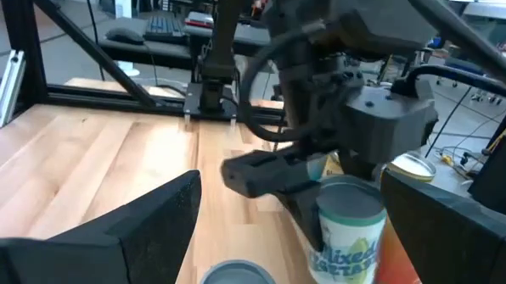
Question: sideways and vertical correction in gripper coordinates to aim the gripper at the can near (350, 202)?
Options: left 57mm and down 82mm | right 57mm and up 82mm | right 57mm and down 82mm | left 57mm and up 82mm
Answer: right 57mm and down 82mm

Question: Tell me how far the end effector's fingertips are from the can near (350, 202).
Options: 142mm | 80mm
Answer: 142mm

